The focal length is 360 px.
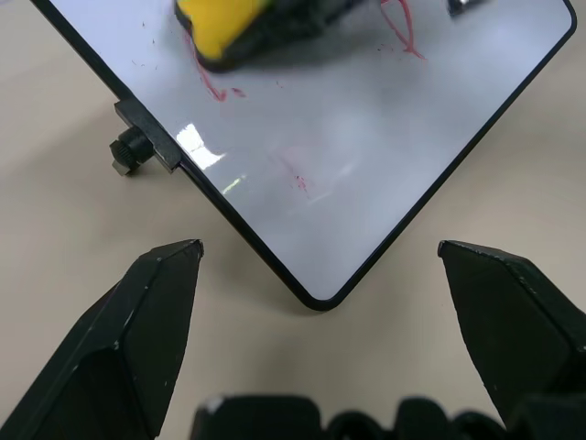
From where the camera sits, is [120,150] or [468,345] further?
[120,150]

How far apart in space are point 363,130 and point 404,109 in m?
0.03

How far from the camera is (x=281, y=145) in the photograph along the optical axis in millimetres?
165

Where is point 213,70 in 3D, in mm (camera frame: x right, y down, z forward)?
(-34, -66, 156)

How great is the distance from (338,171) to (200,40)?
82 millimetres

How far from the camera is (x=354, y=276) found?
0.561 ft

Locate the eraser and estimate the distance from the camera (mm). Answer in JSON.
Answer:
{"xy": [229, 20], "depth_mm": 140}

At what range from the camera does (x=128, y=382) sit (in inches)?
2.43

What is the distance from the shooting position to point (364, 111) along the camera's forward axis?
0.603ft

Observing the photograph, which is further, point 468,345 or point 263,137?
point 263,137

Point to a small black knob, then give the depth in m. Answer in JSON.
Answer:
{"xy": [129, 152], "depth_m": 0.140}

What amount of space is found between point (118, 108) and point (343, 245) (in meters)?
0.11

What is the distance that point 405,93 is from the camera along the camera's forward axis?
0.640 feet

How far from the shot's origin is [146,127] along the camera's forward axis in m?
0.14

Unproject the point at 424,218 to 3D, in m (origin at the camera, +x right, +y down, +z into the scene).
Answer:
(0.073, -0.002, 0.200)

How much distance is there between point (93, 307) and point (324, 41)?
16.3 centimetres

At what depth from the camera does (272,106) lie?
16.5cm

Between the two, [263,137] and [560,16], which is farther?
[560,16]

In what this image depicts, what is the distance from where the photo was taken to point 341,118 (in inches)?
7.03
